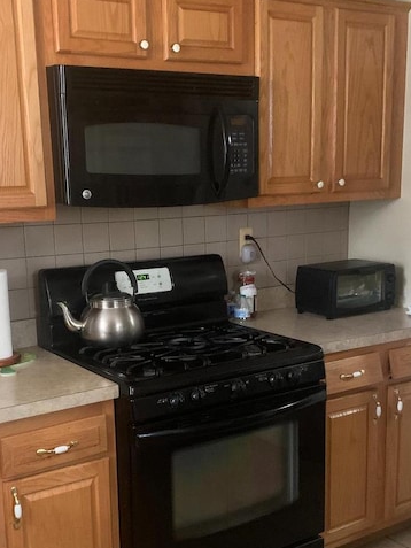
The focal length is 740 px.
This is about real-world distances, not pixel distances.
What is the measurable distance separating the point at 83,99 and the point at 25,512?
1.23m

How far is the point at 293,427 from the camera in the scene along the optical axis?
8.10 ft

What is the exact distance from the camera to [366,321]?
2.97 m

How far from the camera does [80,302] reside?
262 cm

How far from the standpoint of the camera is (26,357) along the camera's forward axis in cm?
244

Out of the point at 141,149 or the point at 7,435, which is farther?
the point at 141,149

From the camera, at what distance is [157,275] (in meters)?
2.81

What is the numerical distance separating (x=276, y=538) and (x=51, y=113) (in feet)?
5.14

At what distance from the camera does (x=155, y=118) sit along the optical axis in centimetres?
246

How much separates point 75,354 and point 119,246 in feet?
1.71

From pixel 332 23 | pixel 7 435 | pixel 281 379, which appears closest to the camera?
pixel 7 435

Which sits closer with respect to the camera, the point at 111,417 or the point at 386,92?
the point at 111,417

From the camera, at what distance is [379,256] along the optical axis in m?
3.36

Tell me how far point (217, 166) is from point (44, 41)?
0.70 meters

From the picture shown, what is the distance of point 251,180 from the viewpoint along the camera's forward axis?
2.71m

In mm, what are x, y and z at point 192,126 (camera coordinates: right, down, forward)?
(-45, -496, 2545)

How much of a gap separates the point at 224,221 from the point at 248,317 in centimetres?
41

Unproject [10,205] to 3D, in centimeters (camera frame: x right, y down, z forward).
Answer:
(-59, -21, 227)

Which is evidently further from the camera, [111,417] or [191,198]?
[191,198]

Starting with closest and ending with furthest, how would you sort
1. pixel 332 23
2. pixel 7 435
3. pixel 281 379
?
pixel 7 435 → pixel 281 379 → pixel 332 23

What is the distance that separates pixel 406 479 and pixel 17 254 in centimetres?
175

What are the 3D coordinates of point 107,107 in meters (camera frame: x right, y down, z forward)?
(-0.31, -0.52, 2.35)

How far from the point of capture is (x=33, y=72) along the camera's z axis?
2251 mm
